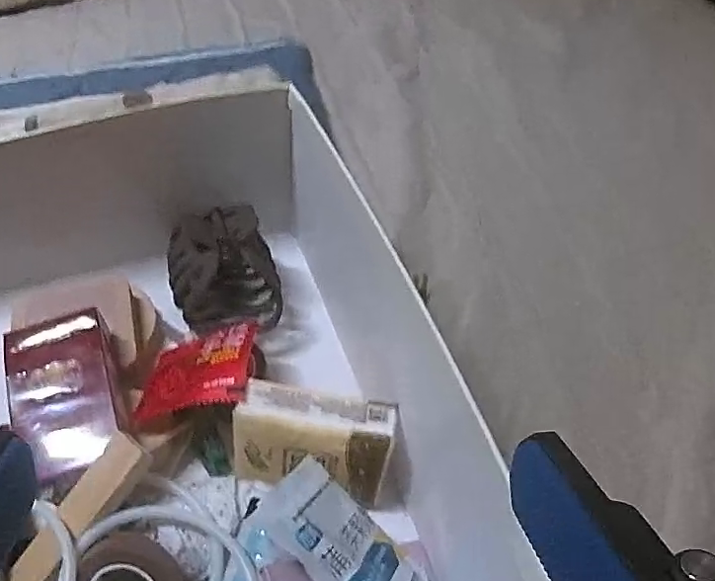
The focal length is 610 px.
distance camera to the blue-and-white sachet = 230 mm
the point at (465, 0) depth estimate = 717 mm
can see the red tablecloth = nope
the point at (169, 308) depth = 360 mm
